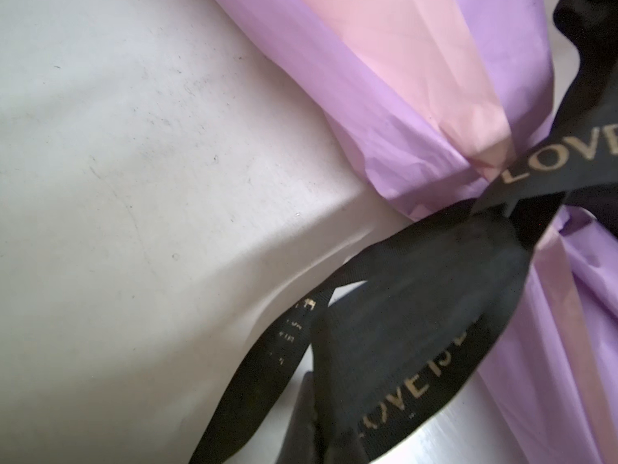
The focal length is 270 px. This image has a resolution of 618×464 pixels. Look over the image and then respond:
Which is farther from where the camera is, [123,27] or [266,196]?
[123,27]

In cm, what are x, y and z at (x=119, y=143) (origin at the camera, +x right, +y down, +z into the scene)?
(-9.8, -4.3, 14.8)

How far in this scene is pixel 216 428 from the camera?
114mm

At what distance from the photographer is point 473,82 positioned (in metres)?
0.097

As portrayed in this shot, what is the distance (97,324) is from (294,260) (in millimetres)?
90

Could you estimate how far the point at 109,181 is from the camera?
0.141 meters

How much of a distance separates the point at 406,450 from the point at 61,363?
0.156m

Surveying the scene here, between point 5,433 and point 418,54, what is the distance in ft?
0.681

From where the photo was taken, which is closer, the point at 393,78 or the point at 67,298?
the point at 393,78

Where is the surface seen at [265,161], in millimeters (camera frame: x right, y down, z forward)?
(-23, -36, 152)

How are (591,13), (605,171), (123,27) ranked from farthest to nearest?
(123,27) → (591,13) → (605,171)

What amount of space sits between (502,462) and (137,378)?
17.4 centimetres

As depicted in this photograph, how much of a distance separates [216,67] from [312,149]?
7.6 cm

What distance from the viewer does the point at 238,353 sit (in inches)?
5.06

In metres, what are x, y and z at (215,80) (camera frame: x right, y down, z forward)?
(-0.055, -0.083, 0.164)

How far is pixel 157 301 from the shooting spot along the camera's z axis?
13.0cm

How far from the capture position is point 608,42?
0.341ft

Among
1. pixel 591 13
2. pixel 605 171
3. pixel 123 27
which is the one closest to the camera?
pixel 605 171

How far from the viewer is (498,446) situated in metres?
0.128

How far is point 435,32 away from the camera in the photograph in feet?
0.321

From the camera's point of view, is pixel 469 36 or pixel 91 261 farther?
pixel 91 261

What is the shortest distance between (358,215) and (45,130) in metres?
0.165

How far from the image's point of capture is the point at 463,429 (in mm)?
129
